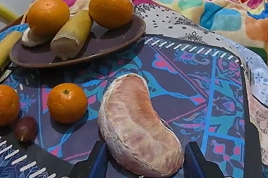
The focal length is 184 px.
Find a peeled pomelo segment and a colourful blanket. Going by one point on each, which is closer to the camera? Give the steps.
Peeled pomelo segment: pixel (140, 126), depth ≈ 11.3 cm
Colourful blanket: pixel (253, 16), depth ≈ 45.0 cm
Depths: 11.3 < 45.0
Answer: peeled pomelo segment
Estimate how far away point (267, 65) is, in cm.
38.5
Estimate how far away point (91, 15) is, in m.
0.23
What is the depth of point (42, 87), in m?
0.17
